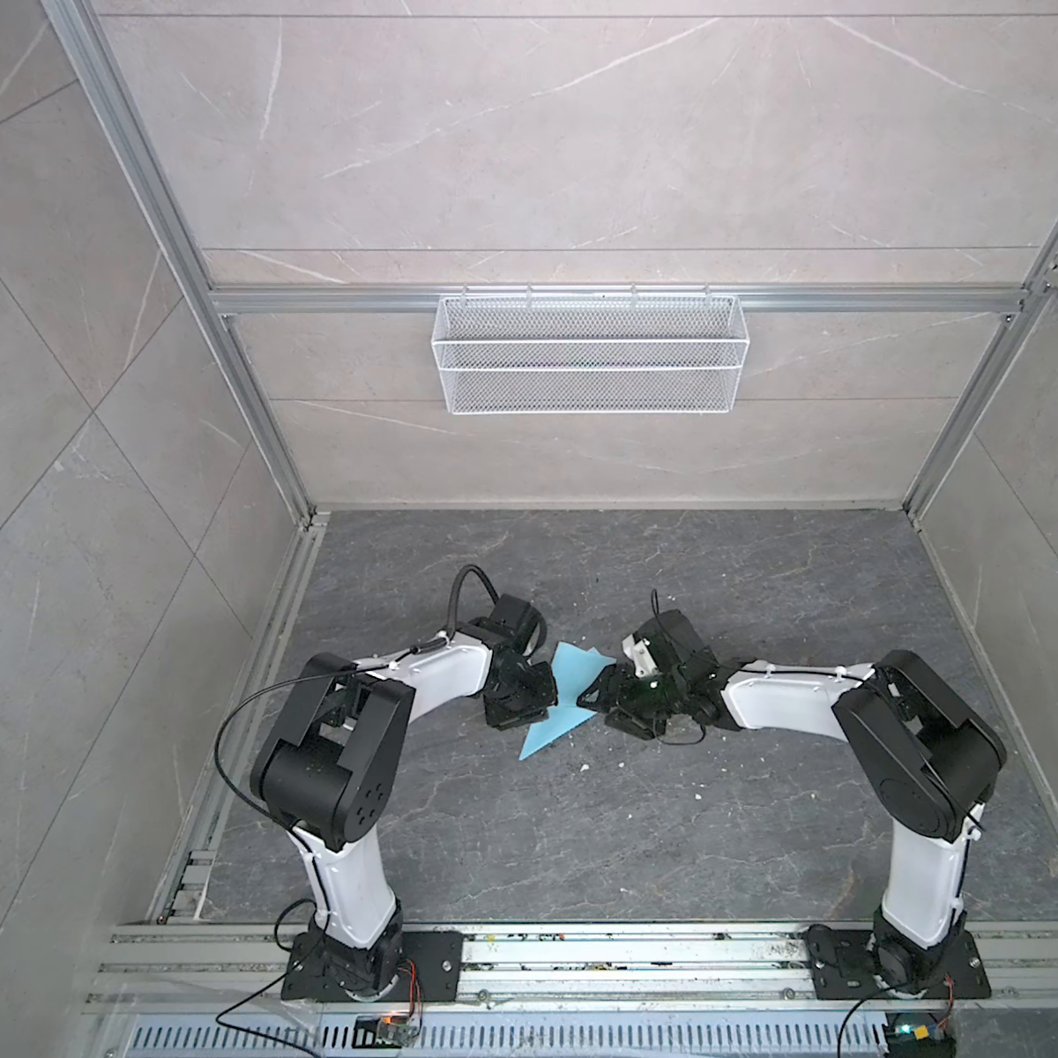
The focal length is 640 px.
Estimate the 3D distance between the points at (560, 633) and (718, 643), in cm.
25.9
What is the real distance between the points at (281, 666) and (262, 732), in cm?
11.0
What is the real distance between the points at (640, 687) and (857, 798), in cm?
34.0
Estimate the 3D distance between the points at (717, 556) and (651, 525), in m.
0.136
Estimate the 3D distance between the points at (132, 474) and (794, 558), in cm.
102.1
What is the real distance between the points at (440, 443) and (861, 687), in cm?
85.1
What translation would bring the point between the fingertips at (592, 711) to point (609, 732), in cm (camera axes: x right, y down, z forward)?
2.6, 3.2, 0.6
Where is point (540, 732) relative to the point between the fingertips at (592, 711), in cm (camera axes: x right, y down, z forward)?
-7.5, 3.2, 0.4
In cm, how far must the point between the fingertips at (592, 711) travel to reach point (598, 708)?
9.0
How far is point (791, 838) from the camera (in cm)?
85.1
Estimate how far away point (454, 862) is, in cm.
82.7
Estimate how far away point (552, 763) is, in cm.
90.9
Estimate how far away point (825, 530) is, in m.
1.207
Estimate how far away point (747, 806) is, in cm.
87.5
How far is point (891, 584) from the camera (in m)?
1.127
